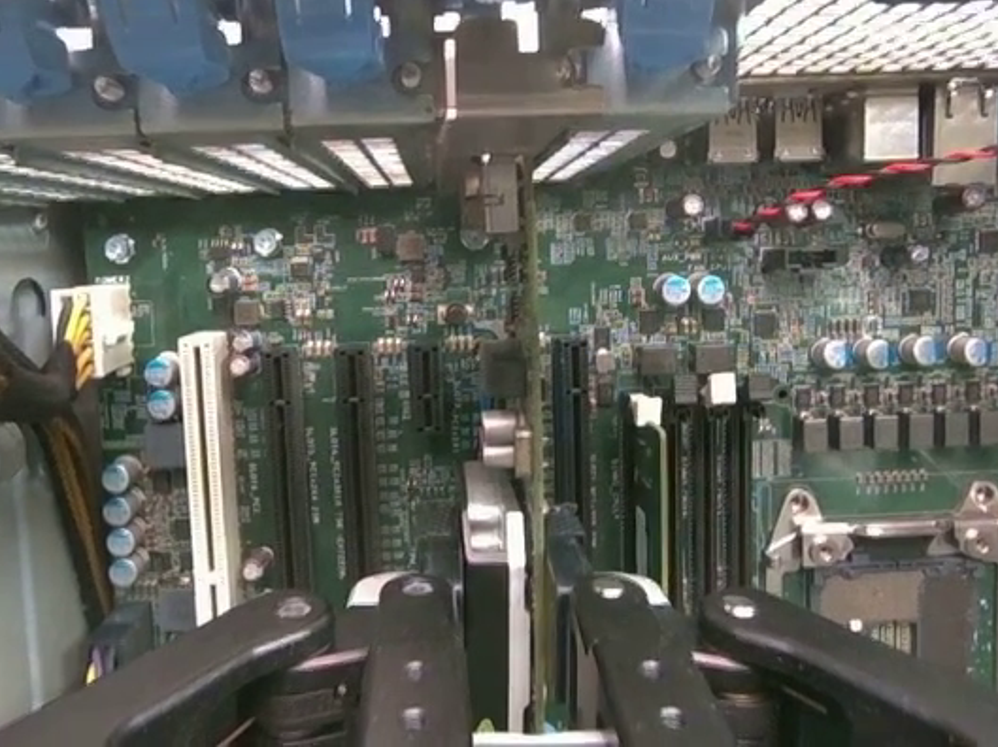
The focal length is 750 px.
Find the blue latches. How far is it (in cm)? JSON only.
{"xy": [323, 31], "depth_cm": 8.8}
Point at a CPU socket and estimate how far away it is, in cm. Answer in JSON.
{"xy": [889, 566], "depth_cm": 21.9}
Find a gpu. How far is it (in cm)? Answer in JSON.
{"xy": [500, 566], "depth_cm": 13.8}
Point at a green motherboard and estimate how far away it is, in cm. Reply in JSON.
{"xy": [372, 315], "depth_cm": 21.3}
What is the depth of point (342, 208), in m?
0.211
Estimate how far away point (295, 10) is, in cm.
8.7
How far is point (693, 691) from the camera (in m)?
0.078
